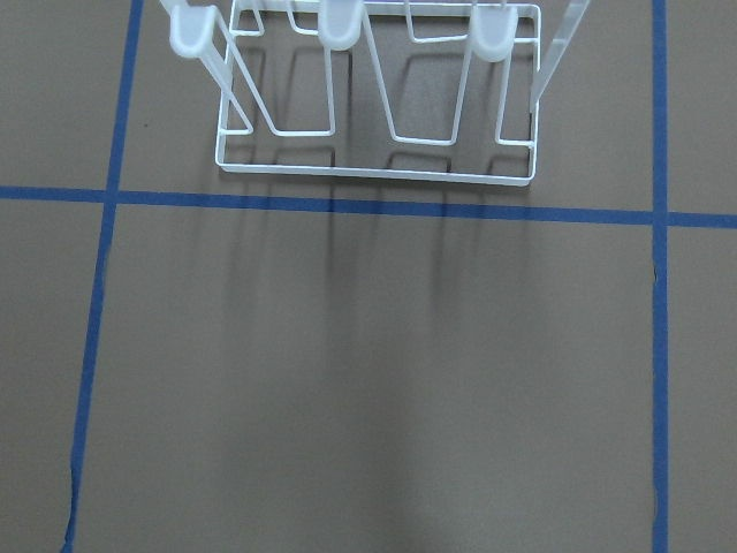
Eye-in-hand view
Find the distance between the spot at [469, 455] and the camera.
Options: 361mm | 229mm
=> 361mm
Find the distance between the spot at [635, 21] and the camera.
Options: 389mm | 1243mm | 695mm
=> 389mm
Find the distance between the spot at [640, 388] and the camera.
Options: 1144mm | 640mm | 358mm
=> 358mm
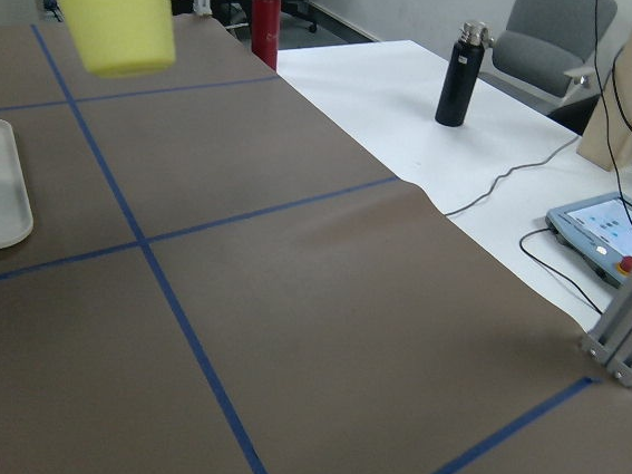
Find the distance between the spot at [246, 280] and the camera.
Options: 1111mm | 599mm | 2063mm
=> 599mm
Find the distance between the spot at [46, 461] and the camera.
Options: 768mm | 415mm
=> 415mm
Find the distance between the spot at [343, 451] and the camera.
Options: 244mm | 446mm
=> 446mm
